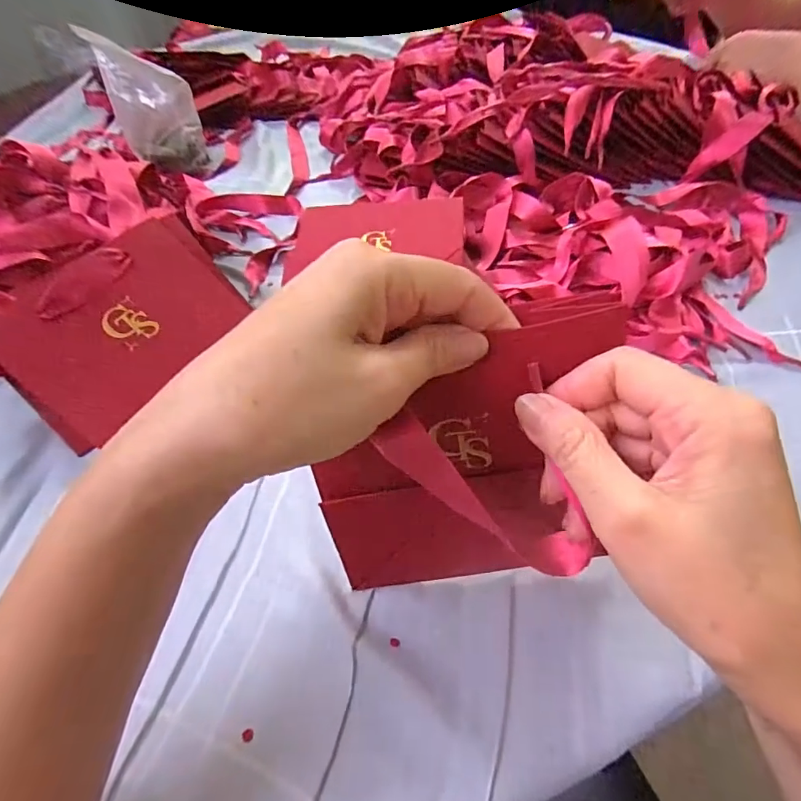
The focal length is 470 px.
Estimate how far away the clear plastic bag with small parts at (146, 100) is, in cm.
57.6
